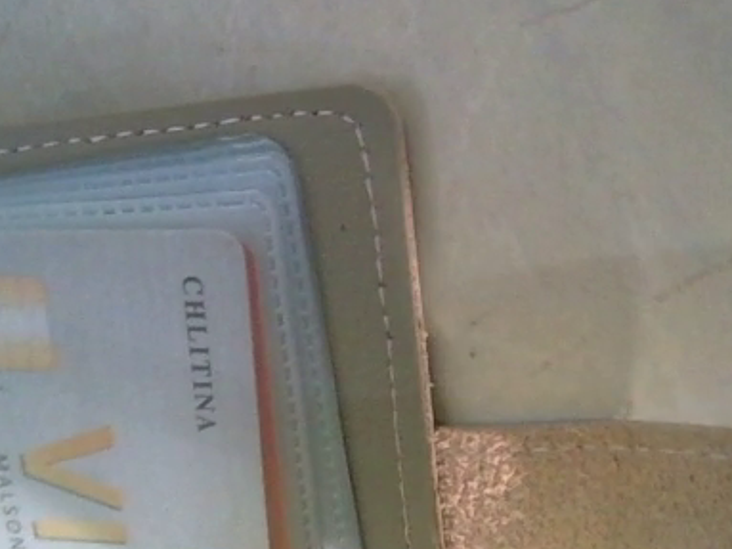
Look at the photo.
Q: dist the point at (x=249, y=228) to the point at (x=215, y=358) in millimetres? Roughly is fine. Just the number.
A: 17
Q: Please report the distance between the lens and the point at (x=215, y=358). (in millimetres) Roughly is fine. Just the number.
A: 90
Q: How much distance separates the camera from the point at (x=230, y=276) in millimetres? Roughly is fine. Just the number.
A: 88
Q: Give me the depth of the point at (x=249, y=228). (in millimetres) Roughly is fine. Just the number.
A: 86
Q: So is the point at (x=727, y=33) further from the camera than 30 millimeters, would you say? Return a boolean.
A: True
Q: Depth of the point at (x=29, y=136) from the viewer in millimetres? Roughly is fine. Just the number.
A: 102
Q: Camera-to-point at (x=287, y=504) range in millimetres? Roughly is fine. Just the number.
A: 92
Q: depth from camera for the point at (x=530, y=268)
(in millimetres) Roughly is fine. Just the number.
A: 78
